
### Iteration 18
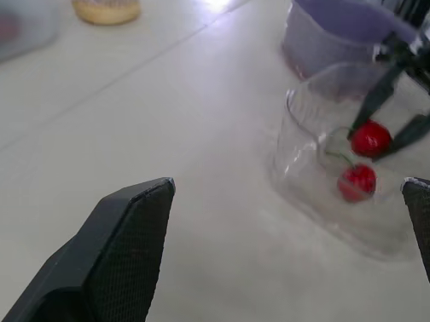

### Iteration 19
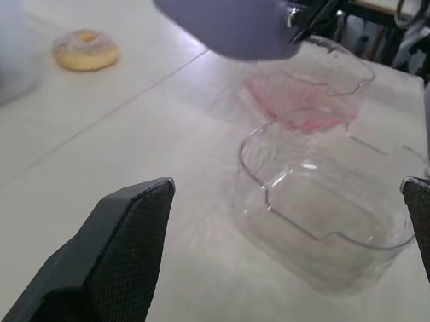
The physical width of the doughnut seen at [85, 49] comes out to 85 millimetres.
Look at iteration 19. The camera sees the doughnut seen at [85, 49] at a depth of 454 millimetres.
